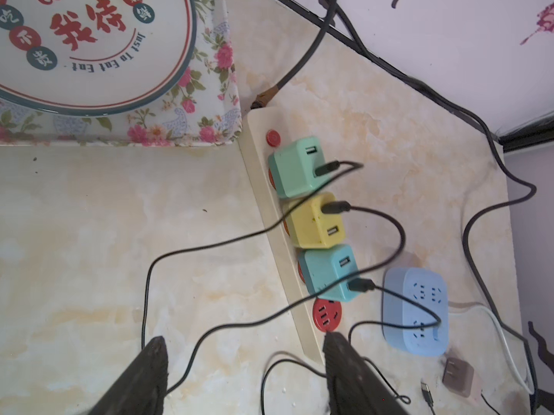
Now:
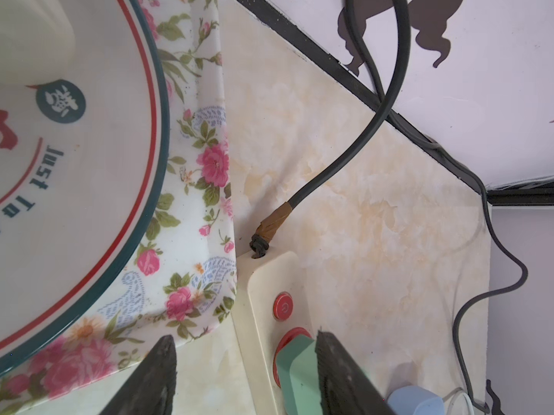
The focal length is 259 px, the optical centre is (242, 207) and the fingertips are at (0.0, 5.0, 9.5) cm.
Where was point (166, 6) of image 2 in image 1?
out of view
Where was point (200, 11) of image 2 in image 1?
out of view
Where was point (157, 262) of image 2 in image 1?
[193, 107]
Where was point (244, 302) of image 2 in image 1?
[247, 131]
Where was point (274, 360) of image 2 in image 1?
[268, 168]
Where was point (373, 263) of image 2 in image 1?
[359, 157]
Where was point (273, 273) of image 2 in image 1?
[265, 116]
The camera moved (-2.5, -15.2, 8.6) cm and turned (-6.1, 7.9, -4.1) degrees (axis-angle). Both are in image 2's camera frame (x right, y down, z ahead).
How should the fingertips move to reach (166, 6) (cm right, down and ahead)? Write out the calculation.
In image 1: out of view, so can't triangulate
Depth ≈ 15.1 cm
Right of the camera ≈ -4.5 cm
Down from the camera ≈ -11.0 cm
From the fingertips = (right, down, depth) − fingertips = (-4.5, -11.0, 15.1) − (0.0, 5.0, 9.5) = (-4.5, -16.0, 5.6) cm
Would closing now pinch that exact spot? no
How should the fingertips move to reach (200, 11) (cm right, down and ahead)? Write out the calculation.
In image 1: out of view, so can't triangulate
Depth ≈ 15.7 cm
Right of the camera ≈ -2.6 cm
Down from the camera ≈ -11.1 cm
From the fingertips = (right, down, depth) − fingertips = (-2.6, -11.1, 15.7) − (0.0, 5.0, 9.5) = (-2.6, -16.1, 6.2) cm
Would closing now pinch that exact spot? no
